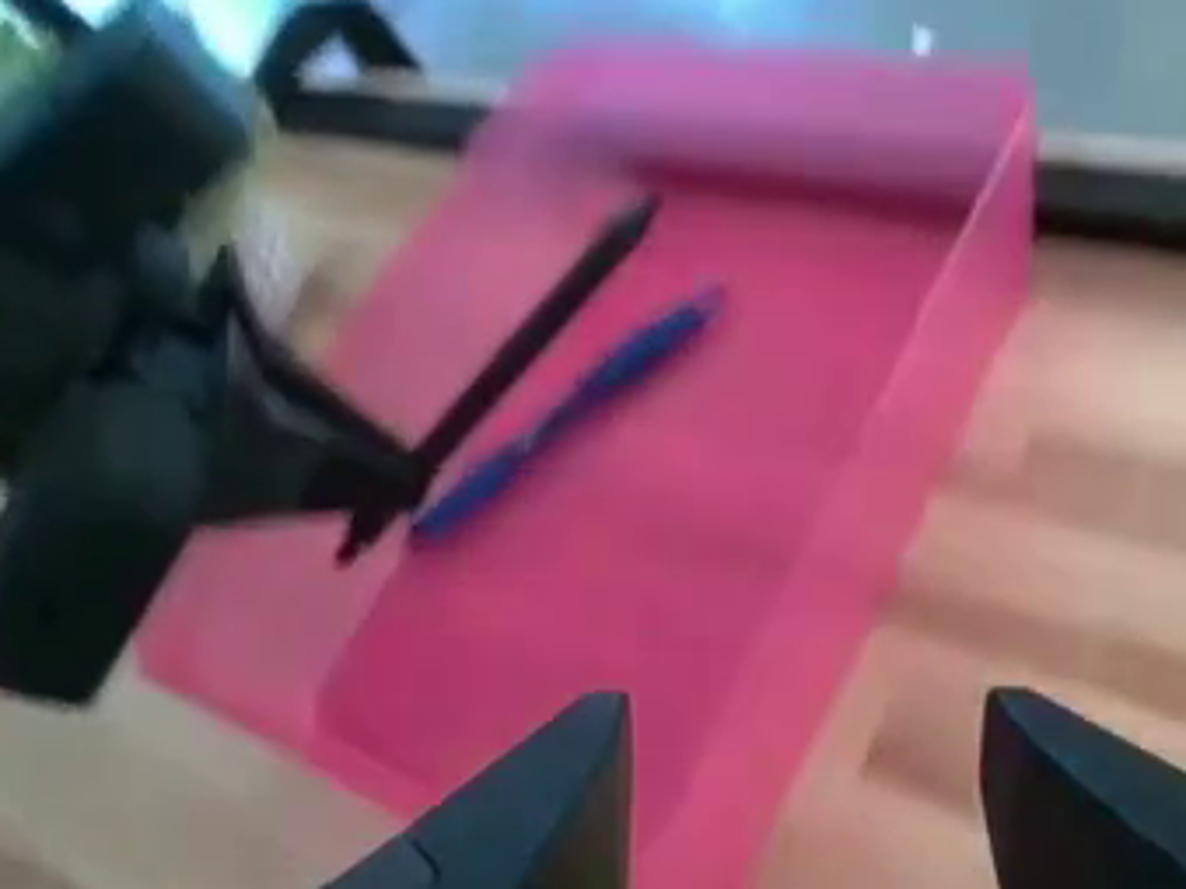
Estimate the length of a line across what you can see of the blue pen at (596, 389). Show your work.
Real size ≈ 13.6 cm
Opposite edges: (415, 536), (720, 290)
Apparent size = √((720 − 415)² + (536 − 290)²) = 392 px
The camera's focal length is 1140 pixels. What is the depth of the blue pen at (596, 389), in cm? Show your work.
Depth = focal length × real size / apparent size = 1140 × 13.6 / 392 = 39.6 cm
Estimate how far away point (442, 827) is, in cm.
7.6
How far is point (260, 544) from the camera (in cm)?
35.7
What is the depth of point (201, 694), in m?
0.326
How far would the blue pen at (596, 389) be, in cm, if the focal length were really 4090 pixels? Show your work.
Depth = focal length × real size / apparent size = 4090 × 13.6 / 392 = 141.9 cm
